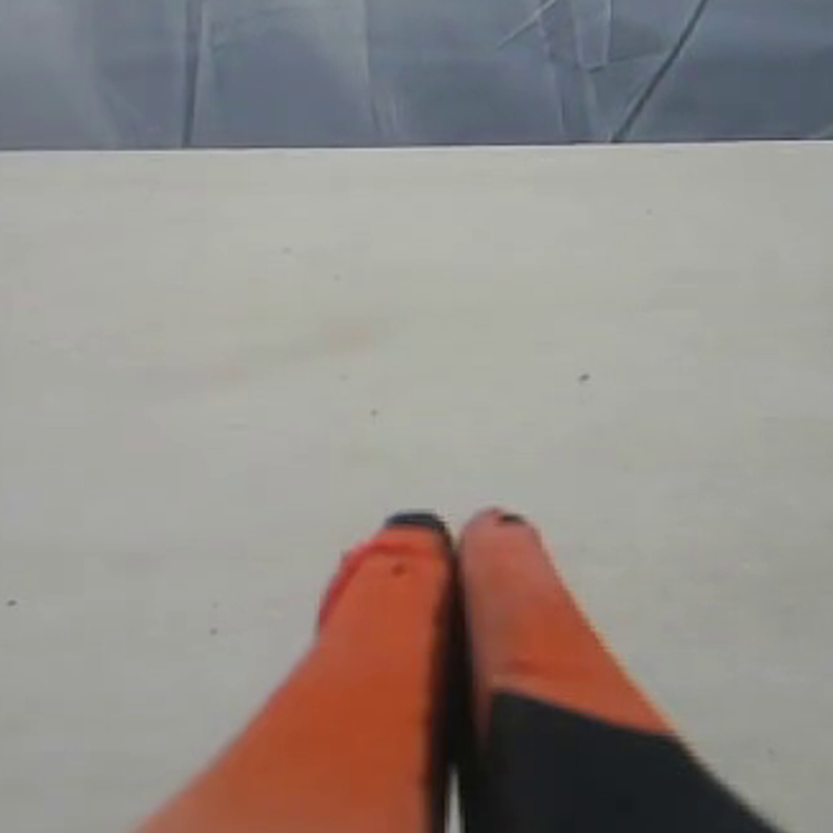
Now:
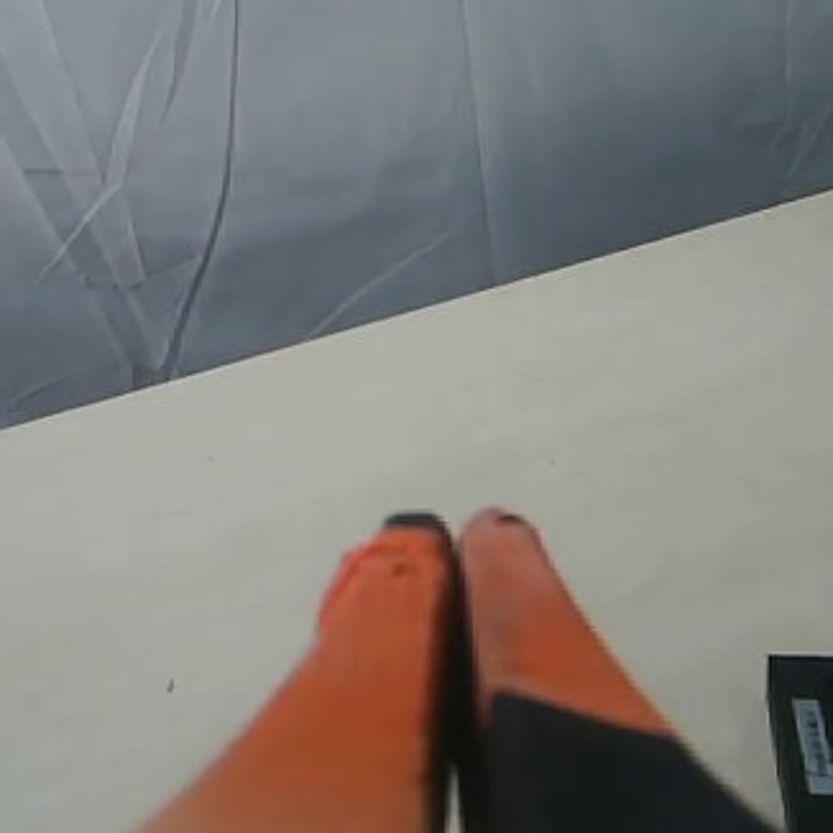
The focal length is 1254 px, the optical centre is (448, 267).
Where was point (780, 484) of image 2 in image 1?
out of view
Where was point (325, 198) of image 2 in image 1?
[814, 20]
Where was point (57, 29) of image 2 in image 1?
out of view
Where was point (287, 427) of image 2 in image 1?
[734, 207]
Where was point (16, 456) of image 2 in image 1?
[460, 171]
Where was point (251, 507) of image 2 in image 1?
[686, 261]
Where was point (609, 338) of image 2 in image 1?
out of view
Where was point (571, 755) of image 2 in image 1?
on the gripper
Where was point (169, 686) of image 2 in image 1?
[580, 379]
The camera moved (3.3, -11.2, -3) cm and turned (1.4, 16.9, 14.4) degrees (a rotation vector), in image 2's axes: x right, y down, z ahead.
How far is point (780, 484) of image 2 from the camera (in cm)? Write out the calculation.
Match in image 1: out of view, so can't triangulate
Depth ~ 60.2 cm
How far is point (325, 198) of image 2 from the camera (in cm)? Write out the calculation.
Match in image 1: (814, 20)
Lens distortion: small
Corrected for the turn = (814, 20) rotated by (-1.4, -16.9, -14.4) degrees = (372, 25)
Parallax in y = 25 - 198 = -173 px
Pixels from centre = 25 - 267 = -242 px
Depth = (focal length * move down - pixels from centre * move ahead) / parallax = (1254 * (-11.2) - (-242) * (-3)) / (-173) = (-14044.8 - 726) / (-173) = -14770.8 / (-173) = 85.4 cm
